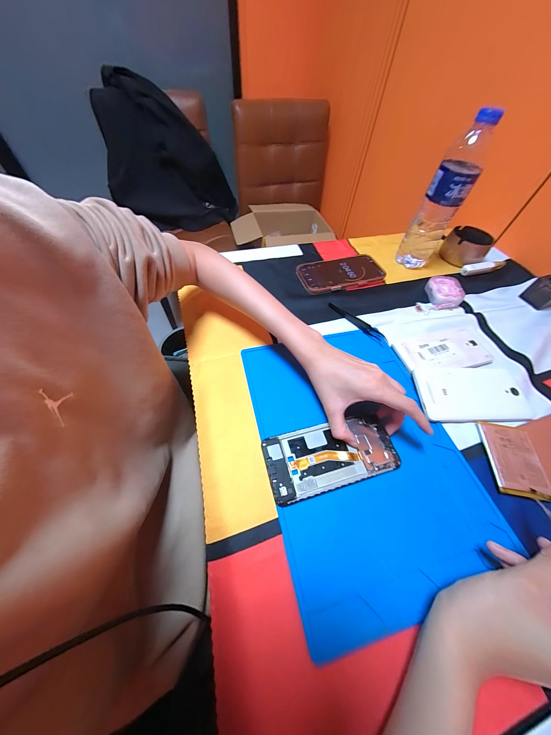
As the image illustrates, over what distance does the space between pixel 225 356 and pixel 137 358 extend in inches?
4.65

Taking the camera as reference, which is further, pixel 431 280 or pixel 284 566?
pixel 431 280

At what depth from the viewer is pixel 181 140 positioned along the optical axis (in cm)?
98.1

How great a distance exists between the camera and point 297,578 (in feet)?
0.71

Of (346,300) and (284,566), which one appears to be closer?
(284,566)

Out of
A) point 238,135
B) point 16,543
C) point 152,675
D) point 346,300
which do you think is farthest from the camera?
point 238,135

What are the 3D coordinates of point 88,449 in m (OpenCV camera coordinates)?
(-0.183, 0.080, 0.234)

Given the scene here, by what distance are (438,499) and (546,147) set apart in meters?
0.65

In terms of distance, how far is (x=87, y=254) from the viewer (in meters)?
0.20

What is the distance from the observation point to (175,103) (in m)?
0.96

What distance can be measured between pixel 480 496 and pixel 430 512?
2.48 inches

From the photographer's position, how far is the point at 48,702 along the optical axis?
16.2 cm

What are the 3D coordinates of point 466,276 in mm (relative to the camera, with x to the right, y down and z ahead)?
(405, -192, 507)

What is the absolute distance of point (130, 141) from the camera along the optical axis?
99.2 cm

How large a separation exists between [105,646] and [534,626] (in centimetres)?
34.9

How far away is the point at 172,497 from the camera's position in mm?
349

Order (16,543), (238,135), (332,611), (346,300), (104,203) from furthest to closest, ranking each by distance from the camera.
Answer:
(238,135), (346,300), (104,203), (332,611), (16,543)

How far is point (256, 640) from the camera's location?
19.9cm

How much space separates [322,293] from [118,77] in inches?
48.02

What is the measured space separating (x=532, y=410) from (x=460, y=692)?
32.1cm

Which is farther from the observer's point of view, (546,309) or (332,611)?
(546,309)

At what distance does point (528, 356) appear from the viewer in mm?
378

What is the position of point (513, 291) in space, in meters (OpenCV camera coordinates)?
(0.471, -0.150, 0.473)
